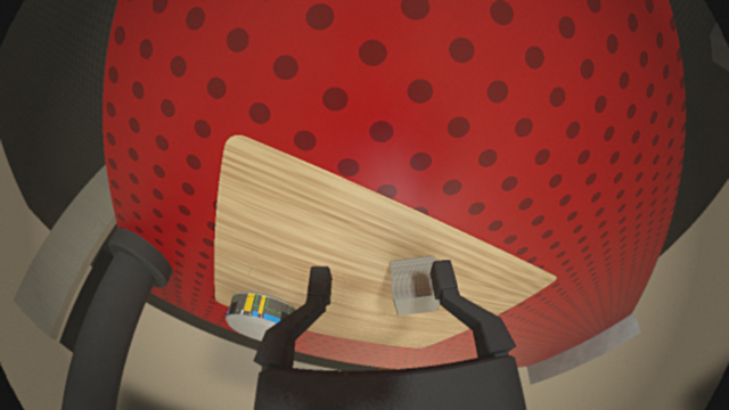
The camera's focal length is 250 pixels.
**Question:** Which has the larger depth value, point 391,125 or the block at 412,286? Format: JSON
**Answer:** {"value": "block at 412,286"}

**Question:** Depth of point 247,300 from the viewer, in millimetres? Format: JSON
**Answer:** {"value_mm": 221}

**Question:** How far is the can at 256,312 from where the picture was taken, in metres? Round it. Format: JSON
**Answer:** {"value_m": 0.21}

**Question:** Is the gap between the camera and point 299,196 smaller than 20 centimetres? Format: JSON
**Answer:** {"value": true}

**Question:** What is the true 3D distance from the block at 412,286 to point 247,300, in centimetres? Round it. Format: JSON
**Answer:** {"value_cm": 17}

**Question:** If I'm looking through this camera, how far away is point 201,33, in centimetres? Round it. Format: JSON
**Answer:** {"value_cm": 8}

